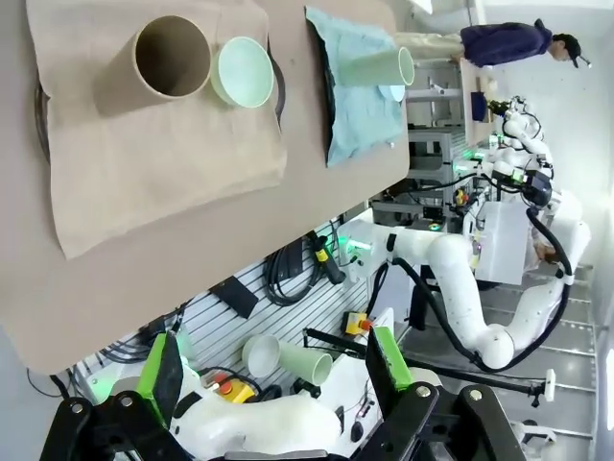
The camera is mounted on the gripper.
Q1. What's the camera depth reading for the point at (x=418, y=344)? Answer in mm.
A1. 3809 mm

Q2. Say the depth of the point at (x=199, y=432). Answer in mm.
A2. 444 mm

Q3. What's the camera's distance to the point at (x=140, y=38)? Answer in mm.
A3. 287 mm

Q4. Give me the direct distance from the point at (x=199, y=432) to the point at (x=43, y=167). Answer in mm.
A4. 417 mm

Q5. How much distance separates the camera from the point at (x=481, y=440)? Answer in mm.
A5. 78 mm

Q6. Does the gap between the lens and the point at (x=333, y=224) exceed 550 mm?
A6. Yep

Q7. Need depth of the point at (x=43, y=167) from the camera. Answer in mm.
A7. 325 mm

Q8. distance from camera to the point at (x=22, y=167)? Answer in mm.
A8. 304 mm

